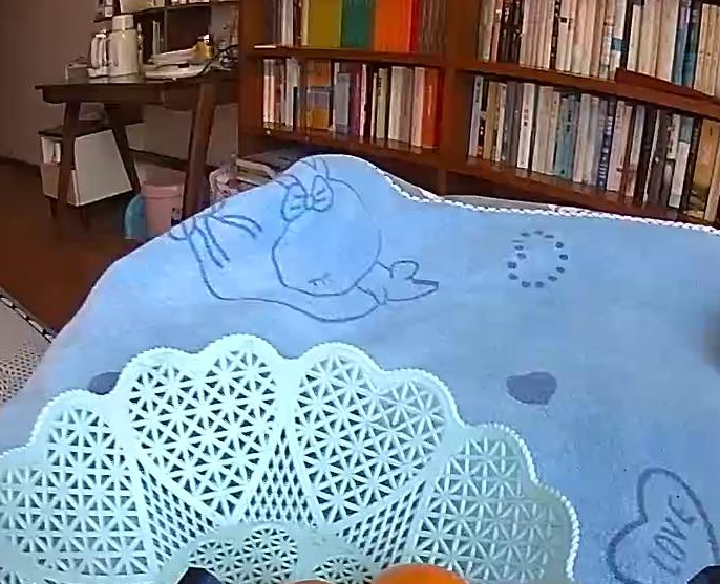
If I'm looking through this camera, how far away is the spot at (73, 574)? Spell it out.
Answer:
Twenty-one centimetres.
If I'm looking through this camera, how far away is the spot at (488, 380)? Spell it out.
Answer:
Thirty-seven centimetres.
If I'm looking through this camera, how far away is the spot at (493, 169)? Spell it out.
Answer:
One hundred fifty-three centimetres.
